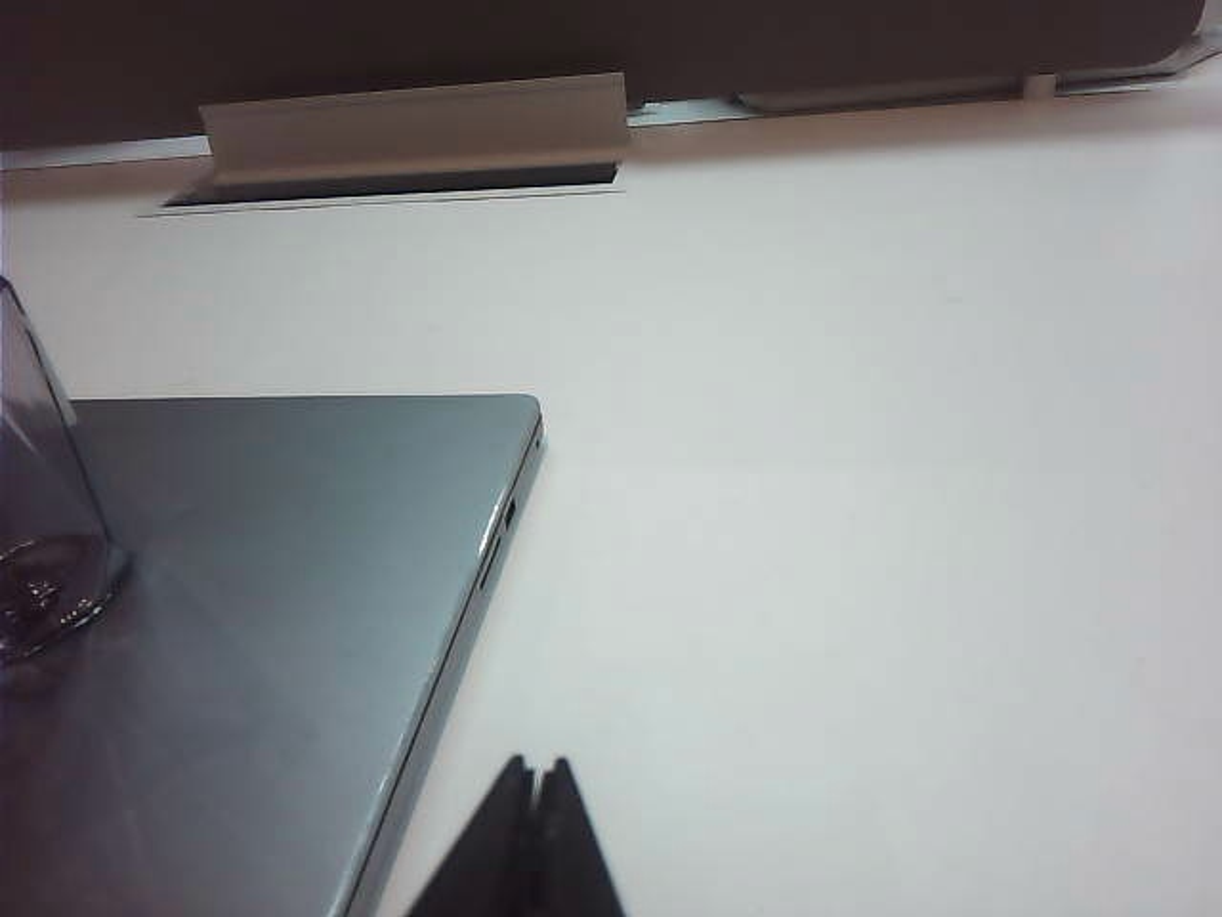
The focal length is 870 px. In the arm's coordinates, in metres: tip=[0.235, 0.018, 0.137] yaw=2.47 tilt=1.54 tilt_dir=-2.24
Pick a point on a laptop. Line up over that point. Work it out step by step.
Laptop: at (214, 749)
Spot straight below the gripper: below the picture
Gap right in the picture ≈ -0.112 m
Gap up in the picture ≈ 0.089 m
Picture right, in the arm's axes = (cos(yaw), sin(yaw)) = (cos(2.47), sin(2.47)) = (-0.783, 0.622)
Picture up, in the arm's axes = (-sin(yaw), cos(yaw)) = (-0.622, -0.783)
Move = gap right * picture right + gap up * picture up = -0.112 * (-0.783, 0.622) + 0.089 * (-0.622, -0.783) = (0.032, -0.139) m
Target = tip + move = (0.235, 0.018) + (0.032, -0.139) = (0.267, -0.121) m
Distance to move = sqrt(0.032^2 + (-0.139)^2) = 0.143 m
Lined up before moving (within 0.02 m)? 0.143 >= 0.02, so no
